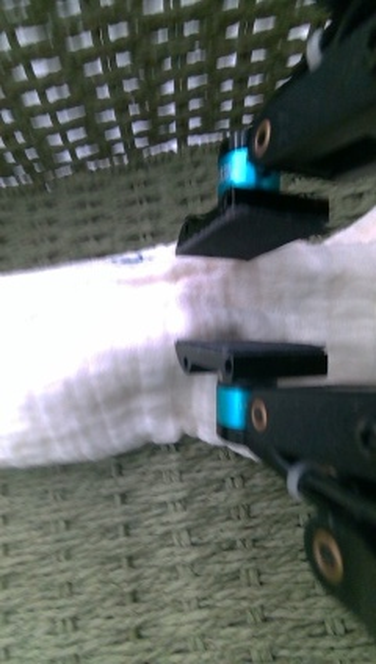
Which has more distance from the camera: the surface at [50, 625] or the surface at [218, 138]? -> the surface at [218, 138]
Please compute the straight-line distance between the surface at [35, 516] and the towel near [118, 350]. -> ~8.1 cm
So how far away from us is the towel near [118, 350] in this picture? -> ~10.0 cm
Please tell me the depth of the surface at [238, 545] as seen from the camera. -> ~11.9 cm
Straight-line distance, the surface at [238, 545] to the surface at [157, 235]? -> ~12.9 cm
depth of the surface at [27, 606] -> ~12.1 cm
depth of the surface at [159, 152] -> ~16.6 cm
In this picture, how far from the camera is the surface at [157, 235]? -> ~15.5 cm
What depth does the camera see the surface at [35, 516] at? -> ~12.9 cm
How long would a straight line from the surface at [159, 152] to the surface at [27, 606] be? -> ~19.7 cm
